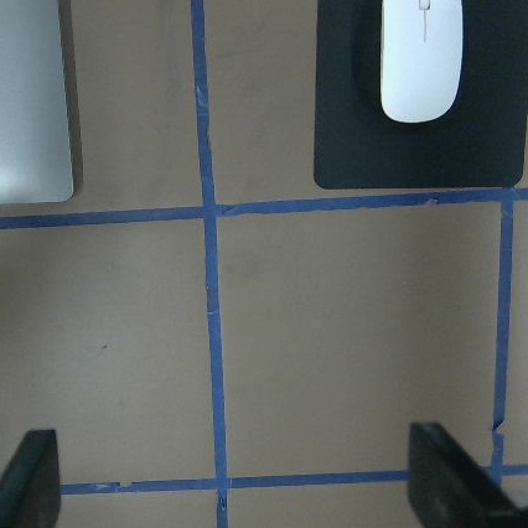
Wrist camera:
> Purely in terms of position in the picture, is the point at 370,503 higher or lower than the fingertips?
lower
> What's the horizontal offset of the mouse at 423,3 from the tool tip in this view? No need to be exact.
156 millimeters to the right
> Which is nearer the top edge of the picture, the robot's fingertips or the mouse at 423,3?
the mouse at 423,3
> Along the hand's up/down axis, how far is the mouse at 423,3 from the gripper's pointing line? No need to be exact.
197 millimeters up
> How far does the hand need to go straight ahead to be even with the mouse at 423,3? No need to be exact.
approx. 279 millimeters
